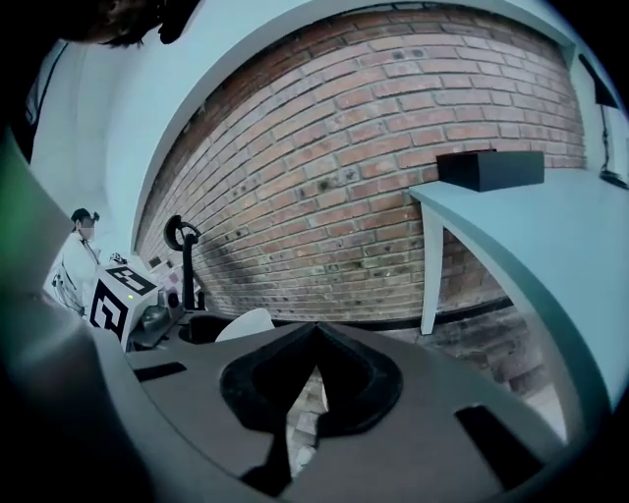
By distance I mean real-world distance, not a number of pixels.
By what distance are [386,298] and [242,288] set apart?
92.0 cm

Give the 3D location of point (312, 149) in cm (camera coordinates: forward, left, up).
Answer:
(44.6, 2.0, 33.9)

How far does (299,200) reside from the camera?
1.807 ft

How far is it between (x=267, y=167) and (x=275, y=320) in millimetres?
1032

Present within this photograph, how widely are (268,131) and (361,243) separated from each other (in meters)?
0.548

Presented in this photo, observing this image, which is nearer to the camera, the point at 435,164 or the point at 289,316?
the point at 435,164

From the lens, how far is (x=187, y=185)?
2.185 feet

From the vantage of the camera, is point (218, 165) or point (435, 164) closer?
point (435, 164)

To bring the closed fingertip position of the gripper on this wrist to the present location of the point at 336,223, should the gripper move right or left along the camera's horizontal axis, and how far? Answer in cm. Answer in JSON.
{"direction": "right", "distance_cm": 7.8}

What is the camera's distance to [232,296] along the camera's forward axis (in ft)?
3.556

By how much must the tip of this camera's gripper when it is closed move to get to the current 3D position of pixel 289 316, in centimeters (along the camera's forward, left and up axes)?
(86.9, 19.1, -41.3)

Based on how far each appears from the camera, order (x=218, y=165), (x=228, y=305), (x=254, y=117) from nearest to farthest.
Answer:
1. (x=254, y=117)
2. (x=218, y=165)
3. (x=228, y=305)

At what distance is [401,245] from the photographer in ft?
1.708

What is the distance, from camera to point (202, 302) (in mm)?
649

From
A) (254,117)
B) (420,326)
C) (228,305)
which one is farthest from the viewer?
(228,305)

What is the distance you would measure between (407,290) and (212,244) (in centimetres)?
112.5

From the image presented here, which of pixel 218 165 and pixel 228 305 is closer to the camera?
pixel 218 165

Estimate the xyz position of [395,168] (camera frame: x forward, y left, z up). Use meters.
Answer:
(0.405, -0.246, 0.259)

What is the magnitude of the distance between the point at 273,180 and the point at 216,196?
0.359m

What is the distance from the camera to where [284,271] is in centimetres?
75.8

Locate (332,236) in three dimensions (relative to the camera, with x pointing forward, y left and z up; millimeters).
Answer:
(584, -59, 55)

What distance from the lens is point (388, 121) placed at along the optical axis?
1.116 feet

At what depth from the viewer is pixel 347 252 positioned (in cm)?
60.3

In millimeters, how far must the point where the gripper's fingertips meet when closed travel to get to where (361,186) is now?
470

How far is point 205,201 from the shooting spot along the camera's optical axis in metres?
0.683

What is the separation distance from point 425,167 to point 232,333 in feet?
2.007

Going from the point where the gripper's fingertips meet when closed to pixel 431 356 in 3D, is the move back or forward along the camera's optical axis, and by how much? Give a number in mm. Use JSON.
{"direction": "back", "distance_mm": 63}
